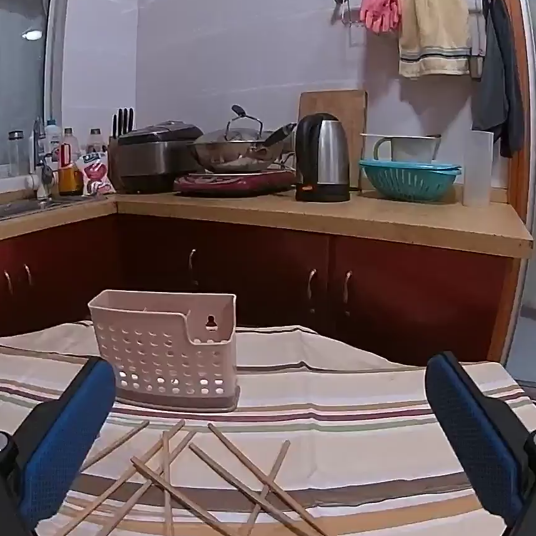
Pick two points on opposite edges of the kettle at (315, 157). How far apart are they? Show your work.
Physical size ≈ 13.7 cm
Edge pixels: (296, 157), (348, 157)
Apparent size = 348 - 296 = 52 px
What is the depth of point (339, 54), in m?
1.230
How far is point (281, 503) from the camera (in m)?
0.322
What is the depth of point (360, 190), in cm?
121.3
